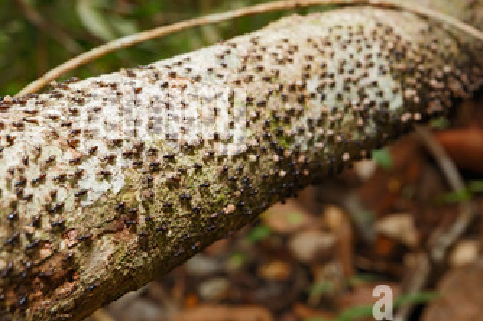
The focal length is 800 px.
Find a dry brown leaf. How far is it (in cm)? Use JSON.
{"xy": [224, 317], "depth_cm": 65.3}
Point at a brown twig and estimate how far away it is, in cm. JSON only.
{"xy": [438, 234], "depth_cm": 70.5}
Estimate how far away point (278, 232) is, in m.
0.757
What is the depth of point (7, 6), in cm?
71.5
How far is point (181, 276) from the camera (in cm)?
73.6
